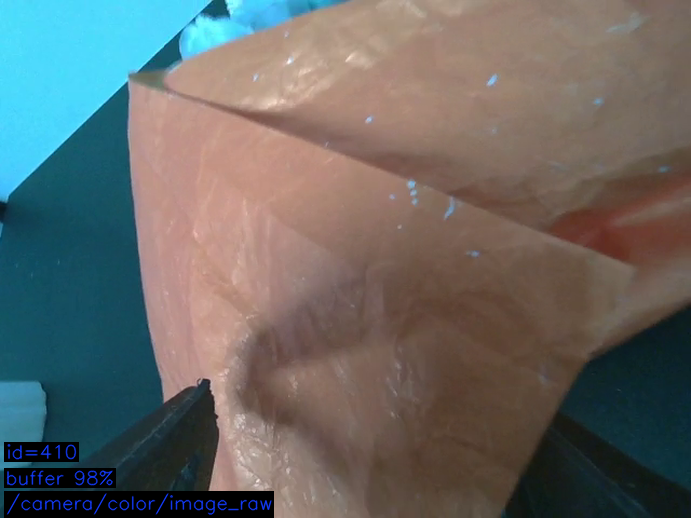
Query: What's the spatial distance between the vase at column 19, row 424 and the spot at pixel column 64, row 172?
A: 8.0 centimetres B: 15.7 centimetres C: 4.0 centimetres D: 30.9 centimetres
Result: D
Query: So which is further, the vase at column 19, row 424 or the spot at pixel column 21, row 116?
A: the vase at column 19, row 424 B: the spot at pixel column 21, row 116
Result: B
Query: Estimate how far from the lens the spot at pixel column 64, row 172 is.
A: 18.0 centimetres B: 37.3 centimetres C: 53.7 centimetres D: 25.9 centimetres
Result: C
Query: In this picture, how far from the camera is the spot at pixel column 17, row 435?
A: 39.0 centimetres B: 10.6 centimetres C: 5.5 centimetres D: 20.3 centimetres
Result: A
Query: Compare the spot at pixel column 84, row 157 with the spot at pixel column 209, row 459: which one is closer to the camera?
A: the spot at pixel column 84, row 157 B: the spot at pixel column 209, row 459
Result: B
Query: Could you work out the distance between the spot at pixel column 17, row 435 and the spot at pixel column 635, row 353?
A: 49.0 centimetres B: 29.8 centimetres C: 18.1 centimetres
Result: A
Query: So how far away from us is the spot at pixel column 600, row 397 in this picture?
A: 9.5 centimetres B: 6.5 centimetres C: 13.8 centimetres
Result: C
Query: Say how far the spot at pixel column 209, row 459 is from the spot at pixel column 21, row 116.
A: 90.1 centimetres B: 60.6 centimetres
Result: B
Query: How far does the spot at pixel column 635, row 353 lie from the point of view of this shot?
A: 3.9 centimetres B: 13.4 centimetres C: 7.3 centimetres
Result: B
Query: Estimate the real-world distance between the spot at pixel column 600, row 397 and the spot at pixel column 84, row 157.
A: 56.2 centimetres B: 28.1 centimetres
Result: A
